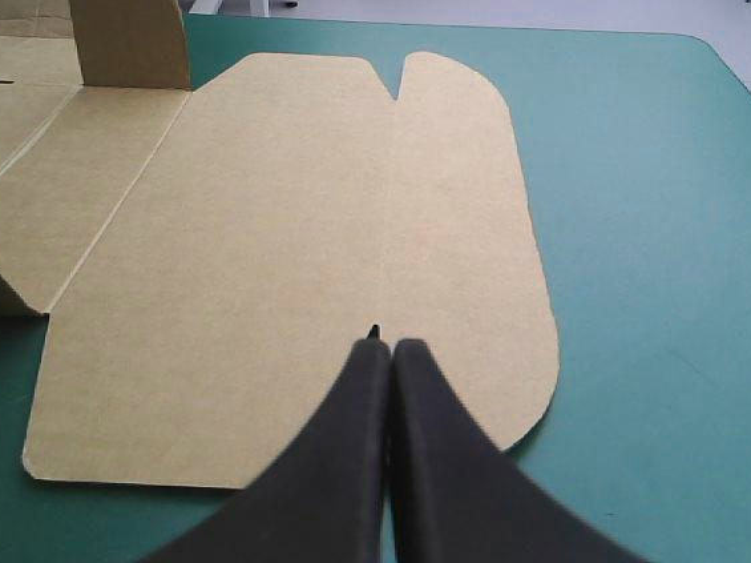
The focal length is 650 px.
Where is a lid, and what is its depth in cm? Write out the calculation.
Location: (331, 232)
Edges: (77, 272), (541, 268)
Size in the image = sqrt((541 - 77)**2 + (272 - 268)**2) = 464 px
Actual size ~ 27.3 cm
Distance from the camera = focal length * actual size / size in the image = 650 * 27.3 / 464 = 38.2 cm
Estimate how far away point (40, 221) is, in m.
0.412
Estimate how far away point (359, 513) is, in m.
0.067
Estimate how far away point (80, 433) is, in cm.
29.9
